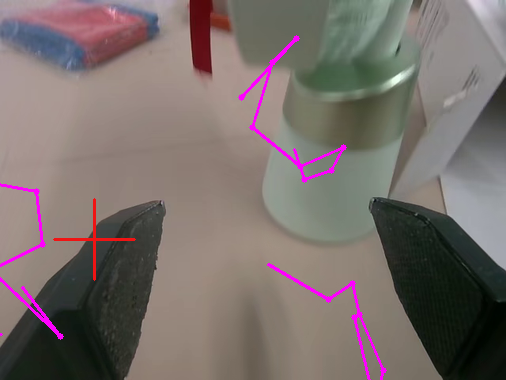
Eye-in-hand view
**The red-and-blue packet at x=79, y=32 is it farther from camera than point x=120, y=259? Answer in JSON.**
{"result": true}

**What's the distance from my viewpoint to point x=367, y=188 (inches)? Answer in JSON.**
{"result_in": 6.4}

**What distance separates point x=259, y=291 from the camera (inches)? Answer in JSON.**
{"result_in": 6.5}

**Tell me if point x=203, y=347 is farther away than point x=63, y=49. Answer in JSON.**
{"result": false}

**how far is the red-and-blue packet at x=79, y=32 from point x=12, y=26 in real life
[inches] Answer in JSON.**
{"result_in": 3.6}

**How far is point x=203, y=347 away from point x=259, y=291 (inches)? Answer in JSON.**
{"result_in": 1.6}

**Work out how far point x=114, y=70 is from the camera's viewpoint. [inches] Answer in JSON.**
{"result_in": 13.4}

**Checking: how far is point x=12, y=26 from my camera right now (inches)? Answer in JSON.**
{"result_in": 14.2}

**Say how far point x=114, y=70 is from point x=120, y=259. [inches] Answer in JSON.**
{"result_in": 13.3}

